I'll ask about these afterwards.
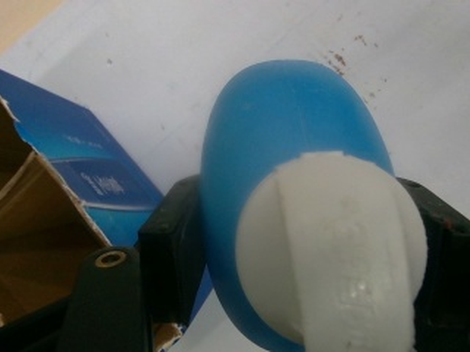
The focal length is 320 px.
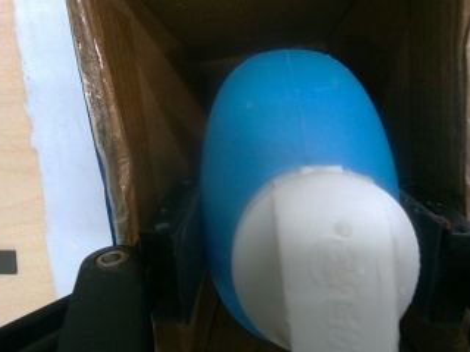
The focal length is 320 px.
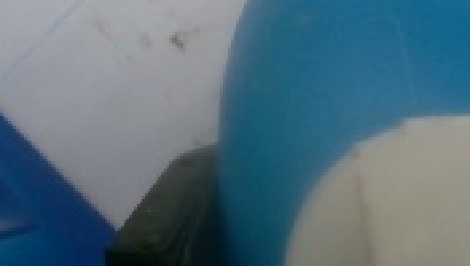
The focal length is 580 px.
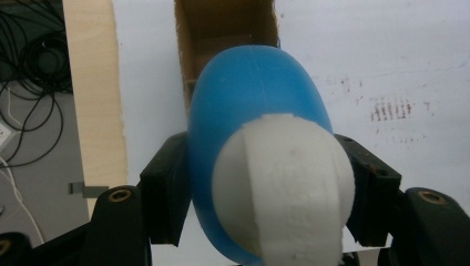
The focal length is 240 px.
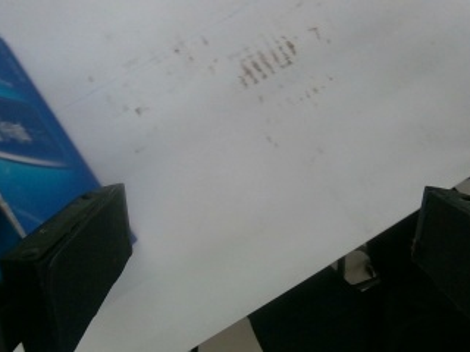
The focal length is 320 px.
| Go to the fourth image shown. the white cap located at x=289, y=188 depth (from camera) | 53 mm |
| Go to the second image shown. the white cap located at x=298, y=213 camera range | 58 mm |
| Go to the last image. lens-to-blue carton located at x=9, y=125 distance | 227 mm |
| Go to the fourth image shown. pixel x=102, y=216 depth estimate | 60 mm |
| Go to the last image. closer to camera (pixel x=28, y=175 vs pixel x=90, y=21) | Pixel x=28, y=175 |
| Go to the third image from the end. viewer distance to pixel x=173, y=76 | 252 mm |
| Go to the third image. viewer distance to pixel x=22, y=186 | 227 mm |
